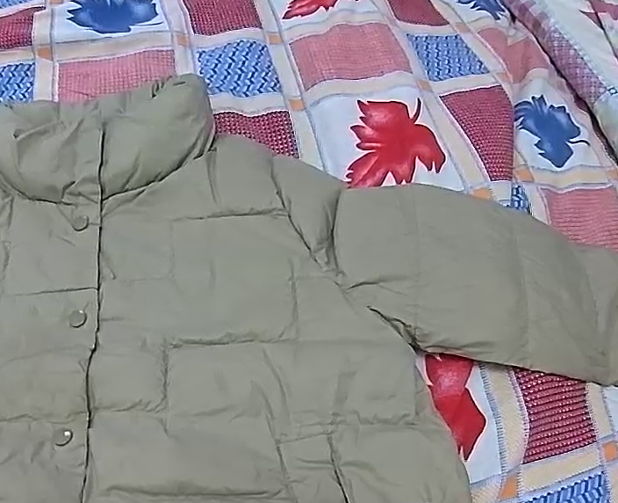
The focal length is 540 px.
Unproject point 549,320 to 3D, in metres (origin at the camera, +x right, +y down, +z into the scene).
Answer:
(0.214, 0.049, 0.443)

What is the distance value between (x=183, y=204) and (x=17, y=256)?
6.19 inches

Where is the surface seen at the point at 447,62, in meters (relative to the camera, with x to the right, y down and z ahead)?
(0.195, -0.253, 0.684)

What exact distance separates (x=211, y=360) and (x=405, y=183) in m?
0.255

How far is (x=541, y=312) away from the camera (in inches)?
17.52

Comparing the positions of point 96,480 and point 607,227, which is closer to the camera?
point 96,480

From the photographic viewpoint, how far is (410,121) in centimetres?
59.0

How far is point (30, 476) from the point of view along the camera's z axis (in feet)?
1.004

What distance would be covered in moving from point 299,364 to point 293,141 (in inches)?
10.85

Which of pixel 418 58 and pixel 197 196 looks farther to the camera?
pixel 418 58

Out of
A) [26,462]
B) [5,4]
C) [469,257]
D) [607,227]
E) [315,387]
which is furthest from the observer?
[5,4]

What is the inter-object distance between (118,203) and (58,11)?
347 mm

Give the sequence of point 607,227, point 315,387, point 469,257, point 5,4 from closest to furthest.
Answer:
point 315,387, point 469,257, point 607,227, point 5,4

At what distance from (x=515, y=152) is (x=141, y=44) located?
0.465 meters

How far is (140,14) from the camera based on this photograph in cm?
67.1

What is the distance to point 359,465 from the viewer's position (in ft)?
1.184

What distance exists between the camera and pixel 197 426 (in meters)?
0.360

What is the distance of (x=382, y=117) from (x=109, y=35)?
1.159 ft

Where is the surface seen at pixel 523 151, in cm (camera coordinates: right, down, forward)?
(25.9, -12.5, 60.4)

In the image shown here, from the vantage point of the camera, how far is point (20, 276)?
0.421 meters

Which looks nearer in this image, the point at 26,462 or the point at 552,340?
the point at 26,462

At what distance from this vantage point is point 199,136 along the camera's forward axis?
50.4 cm

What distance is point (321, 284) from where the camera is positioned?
44.5cm
